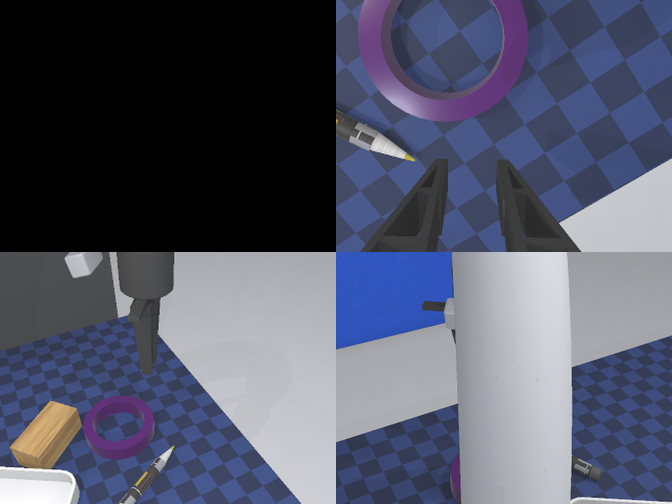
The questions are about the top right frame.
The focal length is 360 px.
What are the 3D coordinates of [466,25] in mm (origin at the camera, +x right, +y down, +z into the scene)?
(-26, -67, 235)

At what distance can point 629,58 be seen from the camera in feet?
0.81

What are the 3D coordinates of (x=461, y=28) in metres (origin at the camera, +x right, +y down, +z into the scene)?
(-0.029, -0.065, 0.236)

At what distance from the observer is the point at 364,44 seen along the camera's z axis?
0.21m

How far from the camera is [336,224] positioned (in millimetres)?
275

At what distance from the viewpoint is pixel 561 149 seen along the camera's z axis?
26.4cm

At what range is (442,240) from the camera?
0.28 m

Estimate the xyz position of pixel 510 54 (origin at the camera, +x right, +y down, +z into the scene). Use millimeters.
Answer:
(3, -44, 219)

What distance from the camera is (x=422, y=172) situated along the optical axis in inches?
10.42

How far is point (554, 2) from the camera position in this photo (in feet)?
0.77

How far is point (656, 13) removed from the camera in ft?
0.79

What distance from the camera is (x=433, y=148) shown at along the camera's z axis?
10.22 inches
